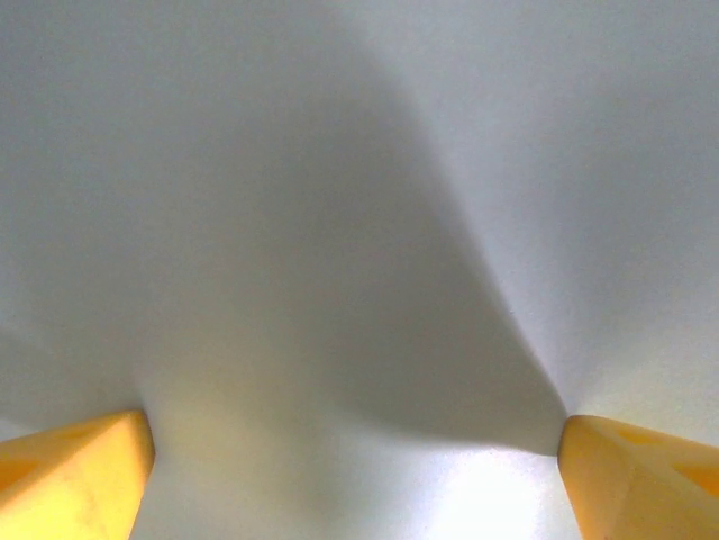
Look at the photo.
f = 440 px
1. How far from the camera would you say the surface at x=19, y=196 is, in cm?
Roughly 7.5 cm
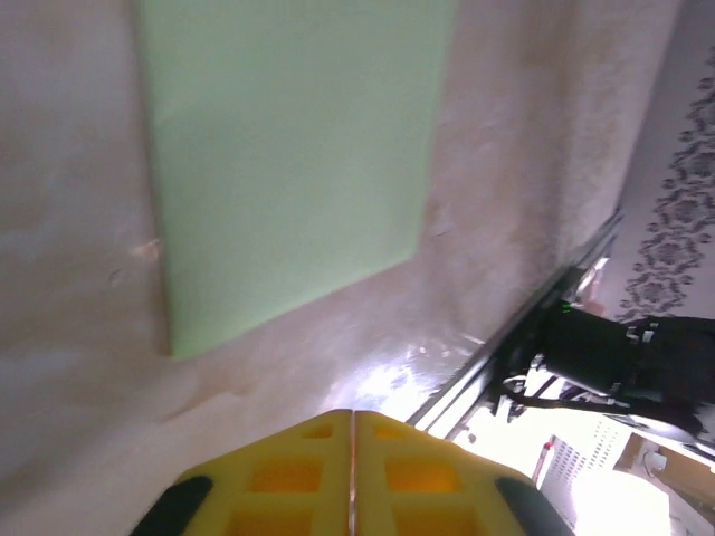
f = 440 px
2. How far from the camera would you say the surface at x=30, y=519 is, in cm?
Roughly 8.2 cm
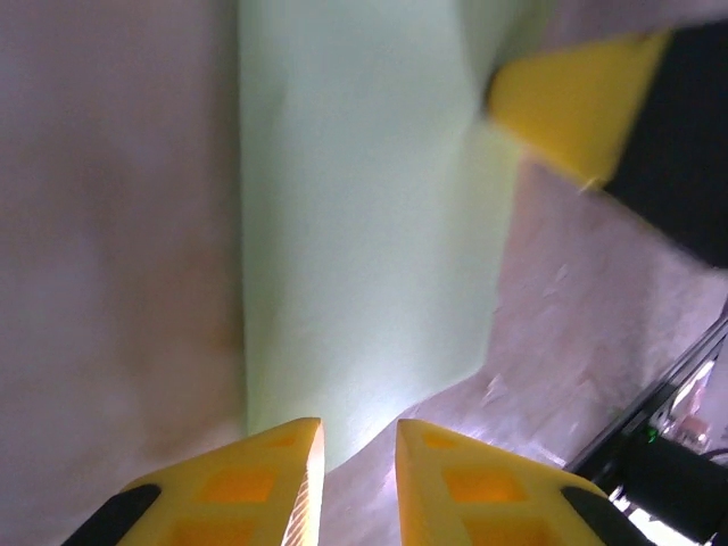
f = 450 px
3. How far from the camera would you say the surface at x=430, y=137 is, in cm?
Roughly 11.3 cm
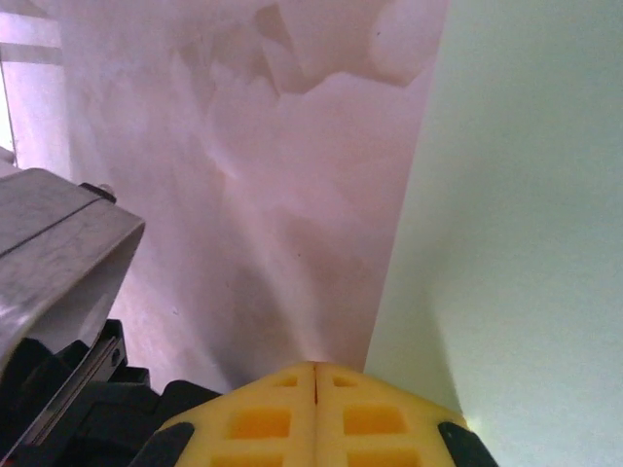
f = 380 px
4. How far from the camera would you say the surface at x=375, y=255 is, in cm?
Roughly 8.5 cm
